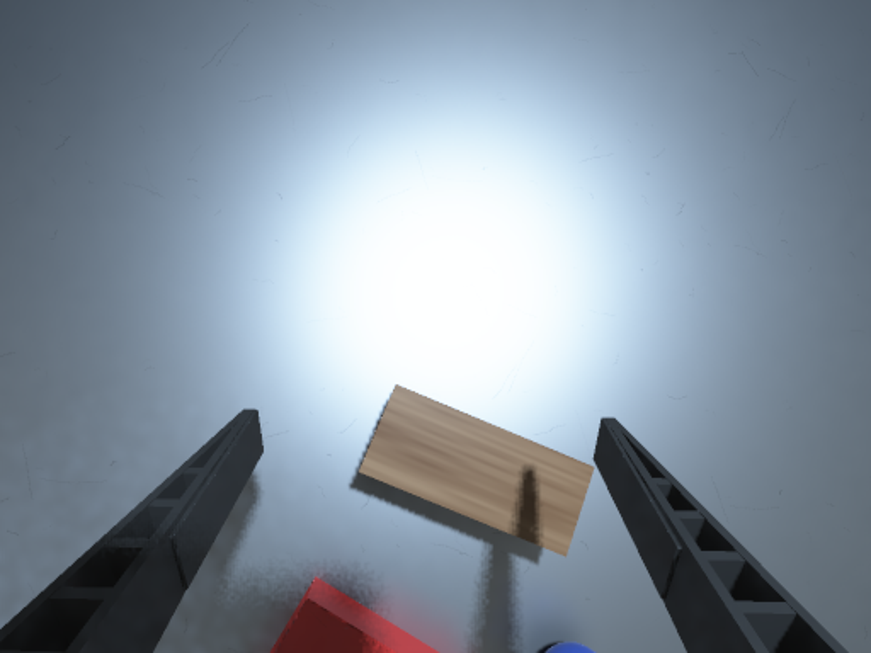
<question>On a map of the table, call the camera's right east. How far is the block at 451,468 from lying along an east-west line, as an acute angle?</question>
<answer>22°</answer>
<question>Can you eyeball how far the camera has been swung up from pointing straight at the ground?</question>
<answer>12°</answer>
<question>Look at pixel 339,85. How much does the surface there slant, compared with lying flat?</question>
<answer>0°</answer>
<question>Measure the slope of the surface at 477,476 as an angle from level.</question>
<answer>0°</answer>
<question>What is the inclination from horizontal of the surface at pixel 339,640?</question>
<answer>0°</answer>
